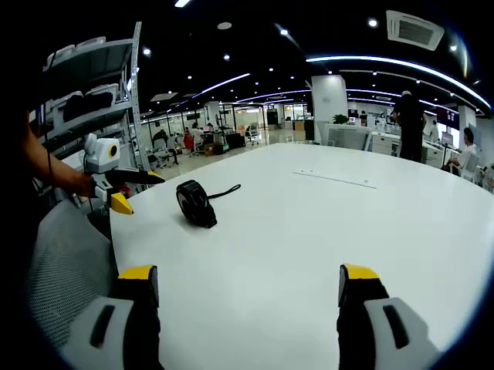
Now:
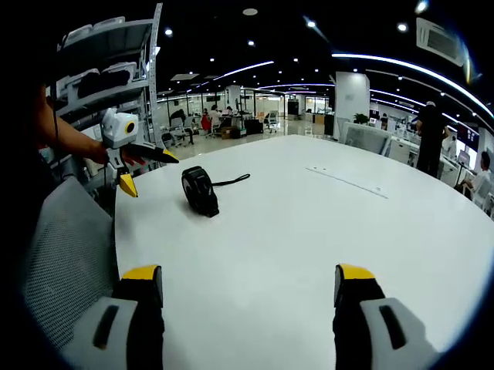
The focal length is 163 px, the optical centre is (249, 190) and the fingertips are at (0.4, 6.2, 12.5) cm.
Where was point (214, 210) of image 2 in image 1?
[211, 220]
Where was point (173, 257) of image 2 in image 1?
[173, 268]
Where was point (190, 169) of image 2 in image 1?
[184, 184]
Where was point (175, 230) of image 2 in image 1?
[174, 243]
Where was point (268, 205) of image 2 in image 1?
[263, 211]
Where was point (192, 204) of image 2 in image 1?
[189, 217]
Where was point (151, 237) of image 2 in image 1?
[152, 252]
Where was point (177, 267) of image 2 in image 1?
[177, 277]
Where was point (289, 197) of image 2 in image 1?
[282, 201]
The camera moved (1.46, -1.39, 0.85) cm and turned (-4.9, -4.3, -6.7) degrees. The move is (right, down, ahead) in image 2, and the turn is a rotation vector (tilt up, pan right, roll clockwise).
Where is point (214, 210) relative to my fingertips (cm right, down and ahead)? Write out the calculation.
In image 1: (211, 220)
Lens distortion: small
Corrected for the turn = (211, 220) rotated by (4.9, 4.3, 6.7) degrees = (222, 202)
Shift in x = 222 − 214 = 8 px, too small to triangulate
Depth ≈ 32.0 cm
Right of the camera ≈ -7.1 cm
Down from the camera ≈ 3.9 cm
From the fingertips = (right, down, depth) − fingertips = (-7.1, 3.9, 32.0) − (0.4, 6.2, 12.5) = (-7.5, -2.3, 19.5) cm
Would the fingertips close on that exact spot? no
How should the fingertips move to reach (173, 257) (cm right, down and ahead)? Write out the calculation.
In image 1: (173, 268)
Lens distortion: too large to triangulate
Depth ≈ 22.6 cm
Right of the camera ≈ -12.2 cm
Down from the camera ≈ 10.7 cm
From the fingertips = (right, down, depth) − fingertips = (-12.2, 10.7, 22.6) − (0.4, 6.2, 12.5) = (-12.6, 4.5, 10.1) cm
Would the fingertips close on that exact spot? no
